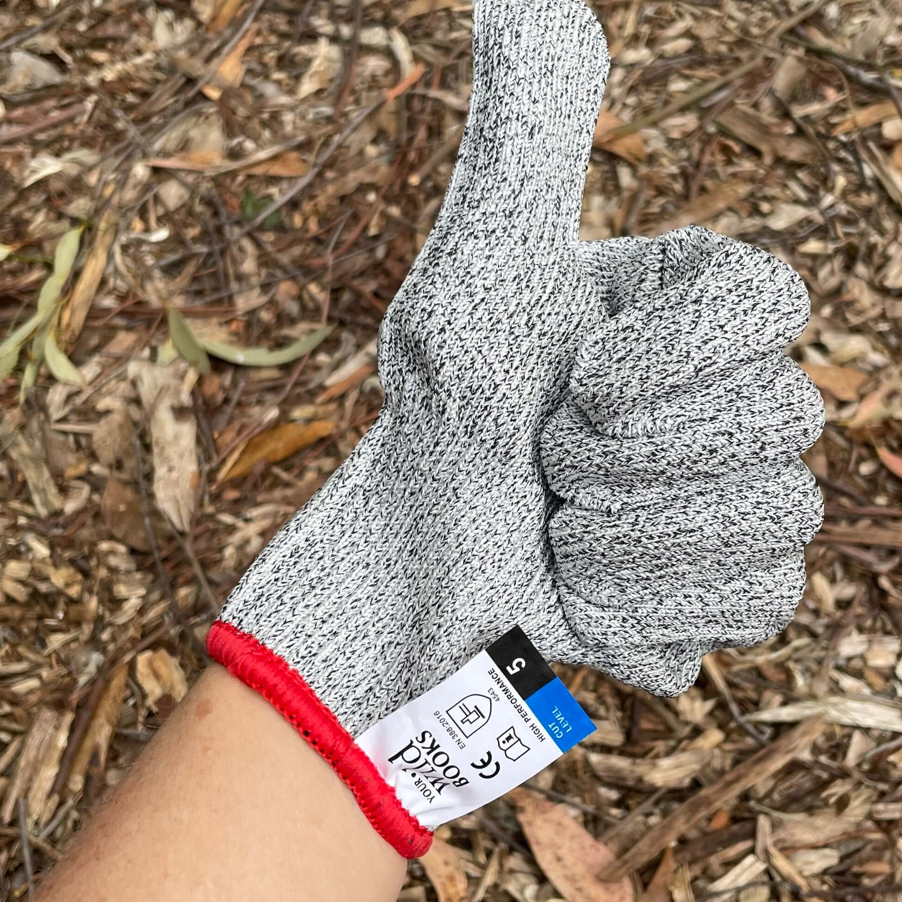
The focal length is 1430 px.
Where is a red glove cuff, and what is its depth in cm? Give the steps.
Location: (319, 733)
Edge pixels: (219, 621), (424, 851)
Apparent span = sqrt((424 - 219)^2 + (851 - 621)^2) = 308 px
Real span: about 6.3 cm
Depth = focal length * real span / apparent span = 1430 * 6.3 / 308 = 29.2 cm
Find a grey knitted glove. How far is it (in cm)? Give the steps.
Location: (539, 433)
Edge pixels: (389, 835), (603, 38)
Apparent span = sqrt((603 - 389)^2 + (835 - 38)^2) = 825 px
Real span: about 17.4 cm
Depth = focal length * real span / apparent span = 1430 * 17.4 / 825 = 30.2 cm
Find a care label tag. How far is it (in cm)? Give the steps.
Location: (476, 733)
Edge pixels: (388, 781), (566, 686)
Apparent span = sqrt((566 - 388)^2 + (781 - 686)^2) = 202 px
Real span: about 4.2 cm
Depth = focal length * real span / apparent span = 1430 * 4.2 / 202 = 29.7 cm
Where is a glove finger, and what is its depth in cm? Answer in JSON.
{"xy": [526, 120], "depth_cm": 30.6}
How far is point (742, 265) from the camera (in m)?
0.290
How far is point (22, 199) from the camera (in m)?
0.414
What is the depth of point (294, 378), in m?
0.400
